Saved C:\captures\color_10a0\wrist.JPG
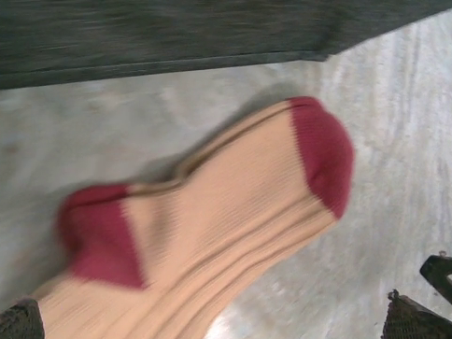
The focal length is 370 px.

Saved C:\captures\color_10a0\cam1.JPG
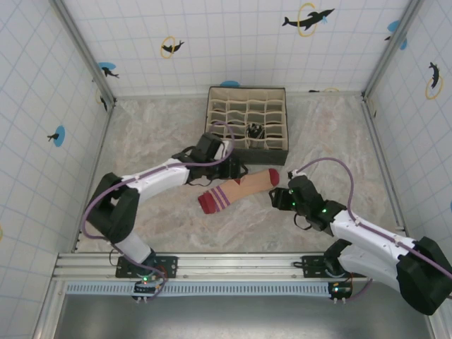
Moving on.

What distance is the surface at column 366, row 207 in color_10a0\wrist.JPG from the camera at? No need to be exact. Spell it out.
Twenty-eight centimetres
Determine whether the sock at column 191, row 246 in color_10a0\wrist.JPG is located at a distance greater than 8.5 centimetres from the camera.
Yes
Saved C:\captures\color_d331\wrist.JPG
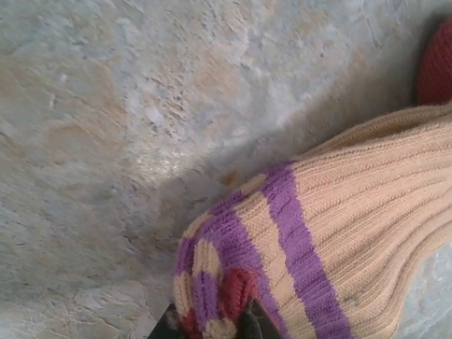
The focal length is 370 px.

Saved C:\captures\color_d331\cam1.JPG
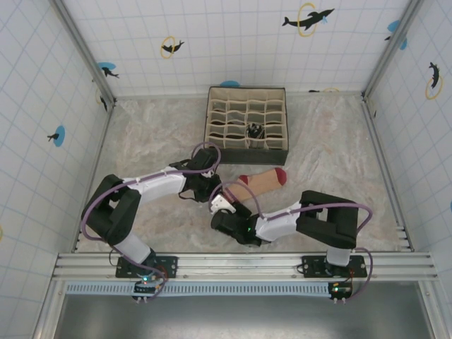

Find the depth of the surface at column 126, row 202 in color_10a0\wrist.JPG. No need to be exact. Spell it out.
Sixteen centimetres
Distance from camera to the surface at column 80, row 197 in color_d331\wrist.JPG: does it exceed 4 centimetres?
Yes
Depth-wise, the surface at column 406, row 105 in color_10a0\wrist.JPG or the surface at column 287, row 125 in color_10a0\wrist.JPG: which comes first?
The surface at column 287, row 125 in color_10a0\wrist.JPG
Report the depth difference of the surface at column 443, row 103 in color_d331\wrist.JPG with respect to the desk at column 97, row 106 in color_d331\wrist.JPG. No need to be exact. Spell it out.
Four centimetres
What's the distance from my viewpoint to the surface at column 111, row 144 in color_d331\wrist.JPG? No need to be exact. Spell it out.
Nine centimetres
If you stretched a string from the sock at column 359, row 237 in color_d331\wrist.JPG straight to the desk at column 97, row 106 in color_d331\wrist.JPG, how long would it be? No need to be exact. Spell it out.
Ten centimetres
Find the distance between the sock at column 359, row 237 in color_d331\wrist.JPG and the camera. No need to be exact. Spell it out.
Thirteen centimetres
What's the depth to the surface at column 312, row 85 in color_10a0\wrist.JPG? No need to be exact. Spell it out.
Twenty-six centimetres
